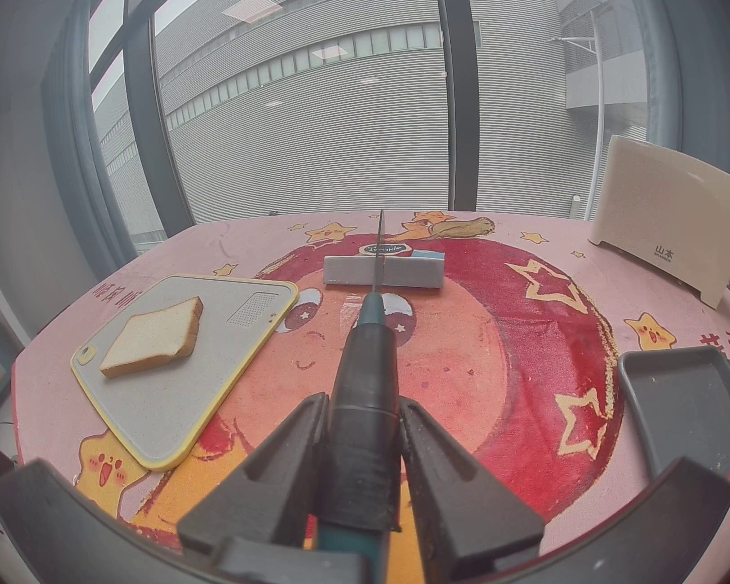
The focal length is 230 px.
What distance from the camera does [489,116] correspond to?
0.535m

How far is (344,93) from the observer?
0.641 m

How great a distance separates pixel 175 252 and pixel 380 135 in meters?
0.716

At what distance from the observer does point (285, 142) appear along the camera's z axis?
31.38 inches

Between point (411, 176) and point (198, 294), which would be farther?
point (411, 176)

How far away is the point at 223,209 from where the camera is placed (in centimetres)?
107.5

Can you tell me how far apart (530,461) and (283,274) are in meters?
0.276

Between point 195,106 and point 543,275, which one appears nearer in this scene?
point 543,275

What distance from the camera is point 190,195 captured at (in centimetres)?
108.2

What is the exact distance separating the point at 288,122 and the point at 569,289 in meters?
0.993

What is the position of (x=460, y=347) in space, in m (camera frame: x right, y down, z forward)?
(0.067, 0.039, 0.155)

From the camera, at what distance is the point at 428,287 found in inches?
8.48

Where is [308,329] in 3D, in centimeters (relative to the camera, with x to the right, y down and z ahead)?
(-4.6, 3.1, 18.7)

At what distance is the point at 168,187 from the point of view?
97.6 cm

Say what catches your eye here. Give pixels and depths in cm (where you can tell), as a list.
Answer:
- dark grey plate (685, 404)
- cream toaster (671, 216)
- grey knife holder (383, 270): 21.3 cm
- grey cutting board (203, 366): 15.3 cm

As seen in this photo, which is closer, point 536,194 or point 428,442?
point 428,442

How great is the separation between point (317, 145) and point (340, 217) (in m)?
0.561

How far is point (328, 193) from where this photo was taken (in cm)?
88.6
